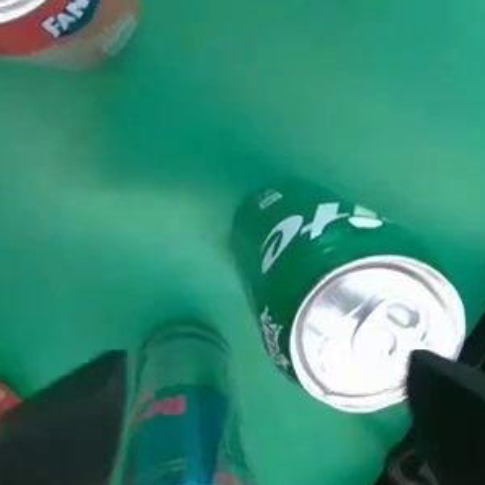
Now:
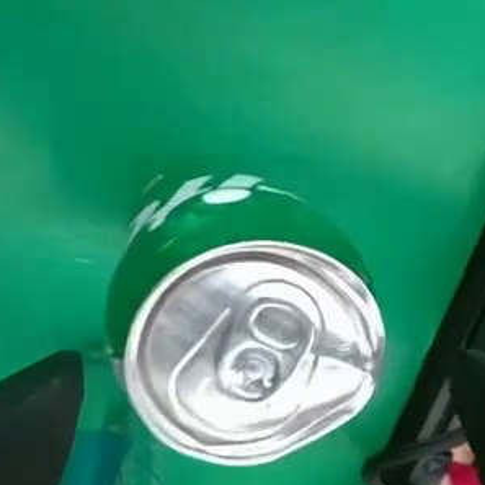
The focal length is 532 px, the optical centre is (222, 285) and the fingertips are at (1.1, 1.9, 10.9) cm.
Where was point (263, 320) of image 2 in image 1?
[390, 311]
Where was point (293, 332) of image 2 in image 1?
[409, 321]
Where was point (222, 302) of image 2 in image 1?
[364, 294]
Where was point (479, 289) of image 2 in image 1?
out of view
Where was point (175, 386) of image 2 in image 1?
[318, 347]
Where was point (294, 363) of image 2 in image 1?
[402, 344]
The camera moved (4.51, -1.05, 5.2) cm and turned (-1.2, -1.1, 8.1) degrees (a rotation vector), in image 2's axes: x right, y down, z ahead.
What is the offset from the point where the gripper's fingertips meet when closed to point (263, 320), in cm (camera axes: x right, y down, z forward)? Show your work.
Match in image 1: (390, 311)
Lens distortion: small
Corrected for the turn = (390, 311) rotated by (1.2, 1.1, -8.1) degrees = (402, 275)
Parallax in x = 402 − 263 = 139 px
Pixels from centre = 402 − 222 = 180 px
Depth = (focal length × move right − pixels from centre × move ahead) / parallax = (532 × 4.51 − 180 × 5.2) / 139 = (2399.32 − 936) / 139 = 1463.32 / 139 = 10.5 cm
Right of the camera = (x − centre x) × depth / focal length = (263 − 222) × 10.5 / 532 = 0.8 cm
Down from the camera = (y − centre y) × depth / focal length = (320 − 285) × 10.5 / 532 = 0.7 cm
From the fingertips = (right, down, depth) − fingertips = (0.8, 0.7, 10.5) − (1.1, 1.9, 10.9) = (-0.3, -1.2, -0.4) cm
Is that point where the fingertips would close? maybe
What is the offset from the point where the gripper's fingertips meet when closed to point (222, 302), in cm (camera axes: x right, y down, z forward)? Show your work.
Match in image 1: (364, 294)
Lens distortion: small
Corrected for the turn = (364, 294) rotated by (1.2, 1.1, -8.1) degrees = (374, 262)
Parallax in x = 374 − 222 = 152 px
Pixels from centre = 374 − 222 = 152 px
Depth = (focal length × move right − pixels from centre × move ahead) / parallax = (532 × 4.51 − 152 × 5.2) / 152 = (2399.32 − 790.4) / 152 = 1608.92 / 152 = 10.6 cm
Right of the camera = (x − centre x) × depth / focal length = (222 − 222) × 10.6 / 532 = 0.0 cm
Down from the camera = (y − centre y) × depth / focal length = (302 − 285) × 10.6 / 532 = 0.3 cm
From the fingertips = (right, down, depth) − fingertips = (0.0, 0.3, 10.6) − (1.1, 1.9, 10.9) = (-1.1, -1.6, -0.3) cm
Is that point where the fingertips would close? maybe
